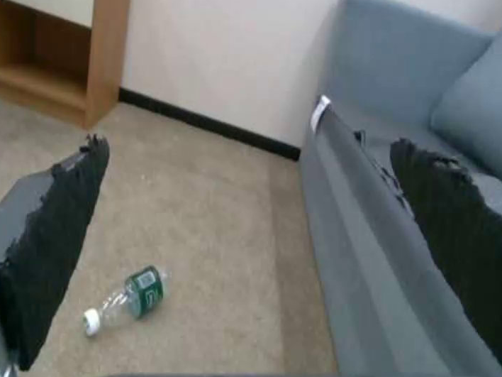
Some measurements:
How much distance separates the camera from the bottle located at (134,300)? Roughly 66.2 centimeters from the viewpoint.
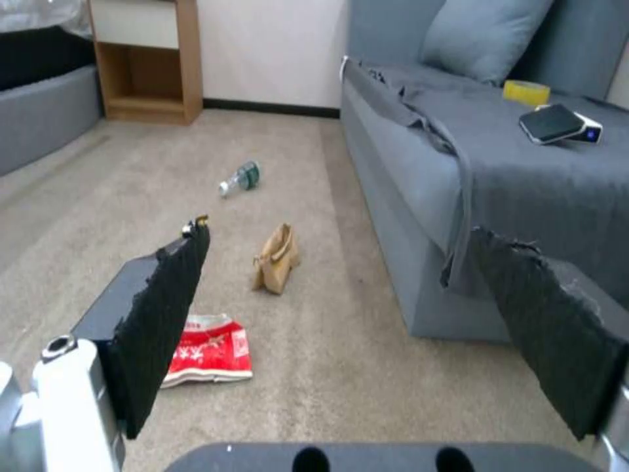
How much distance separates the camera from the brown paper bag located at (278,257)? Roughly 76.6 centimeters from the viewpoint.
